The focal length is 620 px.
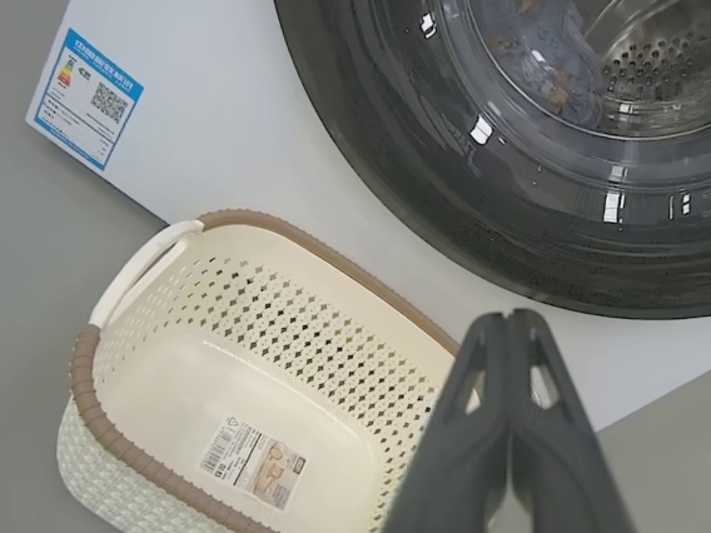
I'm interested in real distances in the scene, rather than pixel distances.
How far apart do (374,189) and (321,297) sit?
12.7 centimetres

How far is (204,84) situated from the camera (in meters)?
0.473

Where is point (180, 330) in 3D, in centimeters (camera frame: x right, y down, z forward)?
(-13.4, 5.1, 54.5)

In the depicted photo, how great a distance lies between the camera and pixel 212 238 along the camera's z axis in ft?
1.565

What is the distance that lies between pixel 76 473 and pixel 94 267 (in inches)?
7.89

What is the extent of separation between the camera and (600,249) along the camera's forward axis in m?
0.403

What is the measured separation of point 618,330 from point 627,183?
146mm

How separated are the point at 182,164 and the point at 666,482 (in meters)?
0.710

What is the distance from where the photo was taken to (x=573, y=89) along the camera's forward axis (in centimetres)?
39.4

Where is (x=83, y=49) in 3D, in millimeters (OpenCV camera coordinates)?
(-193, -159, 493)

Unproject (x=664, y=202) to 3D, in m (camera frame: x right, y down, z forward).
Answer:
(0.209, -0.043, 0.383)

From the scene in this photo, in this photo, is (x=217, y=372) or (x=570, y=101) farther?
(x=217, y=372)

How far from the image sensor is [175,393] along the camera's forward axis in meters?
0.524

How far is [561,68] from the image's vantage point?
0.390 metres

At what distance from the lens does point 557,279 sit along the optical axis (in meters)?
0.423

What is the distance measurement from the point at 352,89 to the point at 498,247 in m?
0.147

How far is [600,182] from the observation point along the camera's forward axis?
401mm

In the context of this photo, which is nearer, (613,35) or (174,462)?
(613,35)

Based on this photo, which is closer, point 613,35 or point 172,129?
point 613,35

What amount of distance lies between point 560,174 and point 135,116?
327 mm

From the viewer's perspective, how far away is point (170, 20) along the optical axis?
1.474ft
